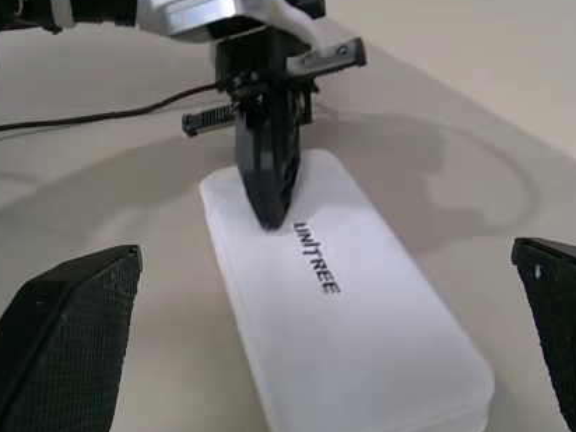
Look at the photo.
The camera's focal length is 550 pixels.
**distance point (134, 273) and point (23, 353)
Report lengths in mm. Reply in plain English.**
Going straight from point (134, 273) to point (23, 353) covers 39 millimeters.

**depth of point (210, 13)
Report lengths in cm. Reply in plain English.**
The distance between the lens and point (210, 13) is 25.4 centimeters.

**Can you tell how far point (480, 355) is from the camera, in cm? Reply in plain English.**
The camera is separated from point (480, 355) by 21.7 centimeters.

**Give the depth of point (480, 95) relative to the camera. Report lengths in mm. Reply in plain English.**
Point (480, 95) lies at roughly 429 millimeters from the camera.

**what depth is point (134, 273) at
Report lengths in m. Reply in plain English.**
The range from the camera to point (134, 273) is 0.101 meters.

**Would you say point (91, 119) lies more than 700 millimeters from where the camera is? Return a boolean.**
false

